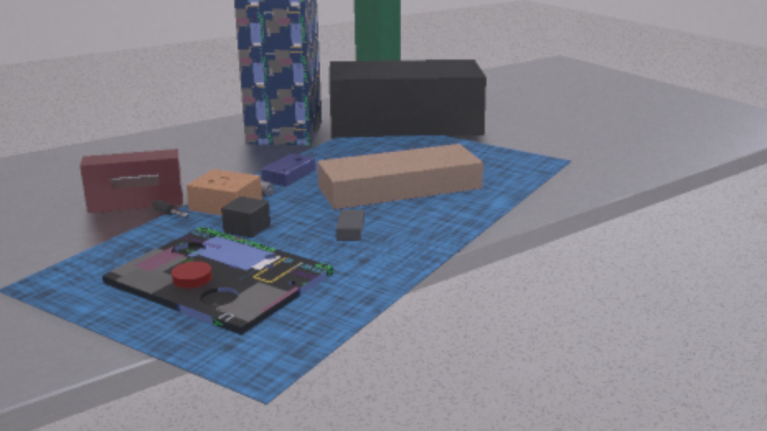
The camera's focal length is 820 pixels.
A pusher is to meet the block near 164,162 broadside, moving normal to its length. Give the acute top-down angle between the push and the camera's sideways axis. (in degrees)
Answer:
78
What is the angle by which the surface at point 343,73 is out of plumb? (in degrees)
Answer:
88
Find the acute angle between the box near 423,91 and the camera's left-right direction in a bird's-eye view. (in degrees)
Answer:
3
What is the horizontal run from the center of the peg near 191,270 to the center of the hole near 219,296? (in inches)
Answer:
1.9
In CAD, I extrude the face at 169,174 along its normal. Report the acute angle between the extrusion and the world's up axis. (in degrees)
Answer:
90
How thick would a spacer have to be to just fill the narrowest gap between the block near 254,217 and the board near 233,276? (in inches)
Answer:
0.5
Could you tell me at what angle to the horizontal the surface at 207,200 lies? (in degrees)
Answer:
90
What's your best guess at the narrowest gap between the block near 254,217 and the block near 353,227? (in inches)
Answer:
3.1
